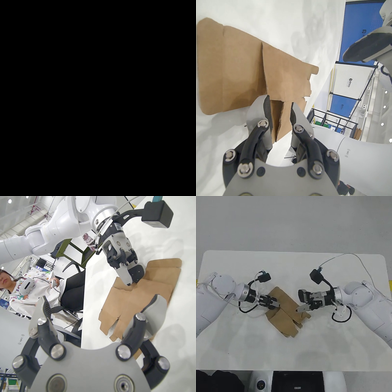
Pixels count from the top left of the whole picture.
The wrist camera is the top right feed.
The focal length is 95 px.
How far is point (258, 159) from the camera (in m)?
0.064
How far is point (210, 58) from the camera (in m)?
0.075
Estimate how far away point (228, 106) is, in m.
0.101
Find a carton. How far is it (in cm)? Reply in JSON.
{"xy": [230, 79], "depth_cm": 9.4}
